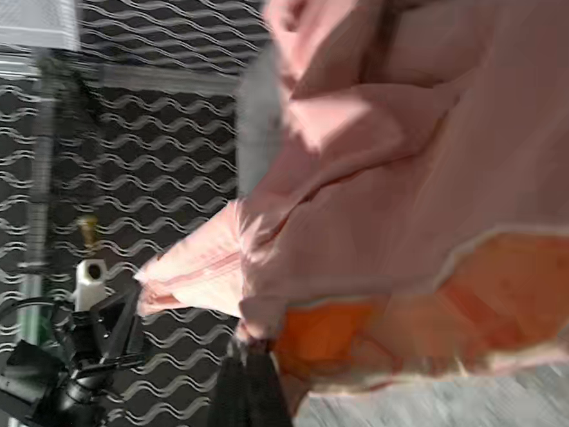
What's the distance from my viewpoint to the surface at (264, 31)? [cm] Just the number. 73.6
Distance, the surface at (100, 161) to the surface at (210, 350)? [cm] Just the number. 42.4
what is distance of the surface at (100, 161) to the camera
[cm] Just the number. 85.5
Depth-wise, which is further back, the surface at (151, 5) or the surface at (177, 67)? surface at (177, 67)
i need the depth for the surface at (63, 423)
[cm] Just the number. 55.0
